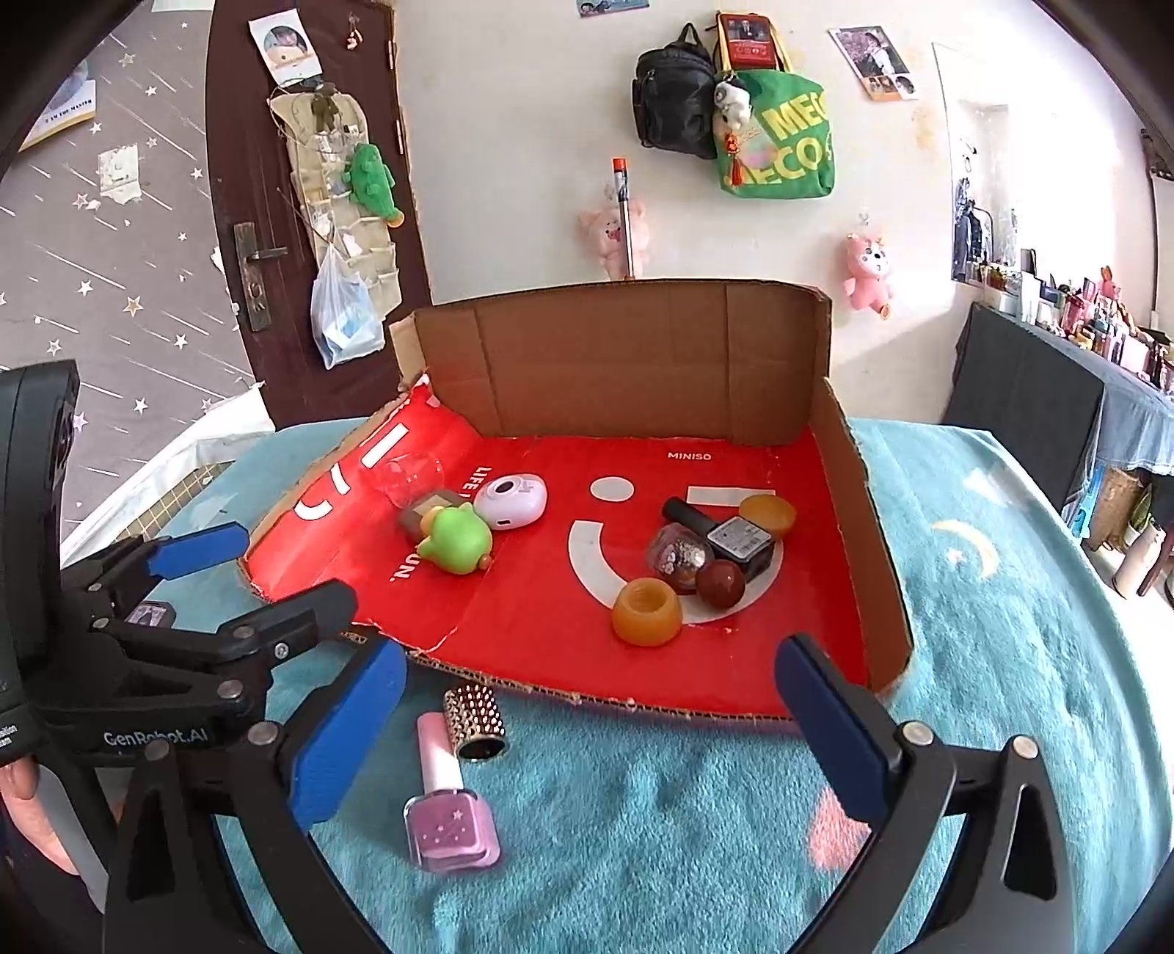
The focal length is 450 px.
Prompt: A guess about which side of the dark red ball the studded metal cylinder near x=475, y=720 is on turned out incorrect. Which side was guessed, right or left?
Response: Right.

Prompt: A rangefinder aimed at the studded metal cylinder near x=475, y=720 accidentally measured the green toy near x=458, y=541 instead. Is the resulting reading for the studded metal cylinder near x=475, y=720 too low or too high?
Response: Too high.

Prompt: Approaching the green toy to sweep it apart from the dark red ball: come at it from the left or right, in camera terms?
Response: Right.

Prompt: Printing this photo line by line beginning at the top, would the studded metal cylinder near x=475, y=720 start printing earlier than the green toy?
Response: No.

